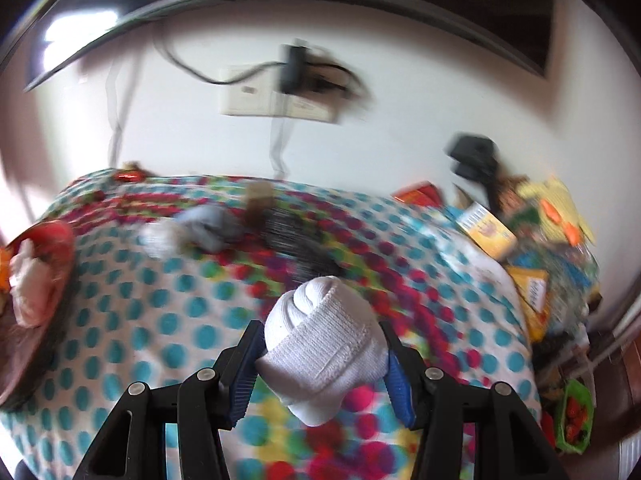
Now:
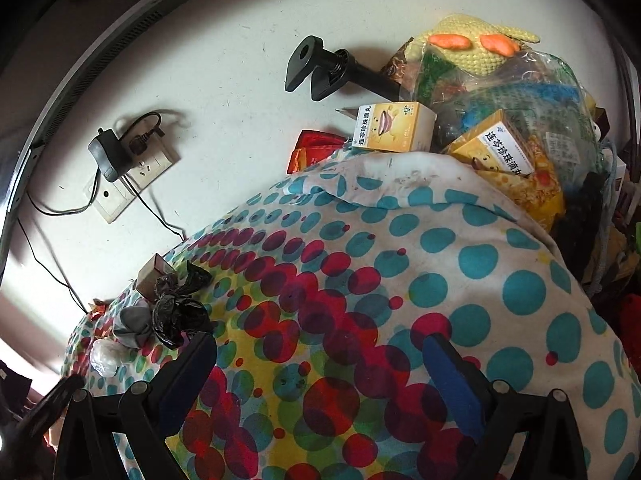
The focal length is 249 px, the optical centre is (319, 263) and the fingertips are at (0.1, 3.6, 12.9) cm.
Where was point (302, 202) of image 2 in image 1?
[408, 232]
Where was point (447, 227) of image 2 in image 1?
[493, 313]
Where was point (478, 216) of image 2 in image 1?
[509, 317]
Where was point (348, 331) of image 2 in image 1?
[436, 337]
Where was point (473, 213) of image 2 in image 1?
[508, 315]
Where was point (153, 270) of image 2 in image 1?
[270, 197]
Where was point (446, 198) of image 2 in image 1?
[500, 299]
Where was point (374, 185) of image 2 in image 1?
[464, 261]
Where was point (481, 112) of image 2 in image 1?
[534, 261]
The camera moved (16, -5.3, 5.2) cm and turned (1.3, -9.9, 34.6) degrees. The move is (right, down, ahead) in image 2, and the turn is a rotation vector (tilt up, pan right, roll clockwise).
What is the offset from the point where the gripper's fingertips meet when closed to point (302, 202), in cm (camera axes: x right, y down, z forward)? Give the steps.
Match in image 1: (408, 232)
Lens distortion: small
Corrected for the turn = (408, 232) rotated by (-1.3, 9.9, -34.6) degrees = (422, 174)
Disparity in x = 422 - 302 = 120 px
Pixels from centre = 422 - 319 = 103 px
Depth = (focal length * move right - pixels from centre * move ahead) / disparity = (249 * 16 - 103 * 5.2) / 120 = (3984 - 535.6) / 120 = 3448.4 / 120 = 28.7 cm
Right of the camera: about -2.0 cm
Down from the camera: about -7.3 cm
Offset = (right, down, depth) - fingertips = (-2.0, -7.3, 28.7) - (0.1, 3.6, 12.9) = (-2.1, -10.9, 15.8) cm
If I closed now, would that point be between the fingertips? no
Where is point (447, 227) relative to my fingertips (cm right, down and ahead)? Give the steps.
Match in image 1: (493, 313)
Lens distortion: too large to triangulate
Depth by eye: about 15.2 cm
Right of the camera: about 8.7 cm
Down from the camera: about -2.4 cm
Offset = (right, down, depth) - fingertips = (8.7, -2.4, 15.2) - (0.1, 3.6, 12.9) = (8.6, -6.0, 2.3) cm
If I closed now, would that point be between the fingertips? no
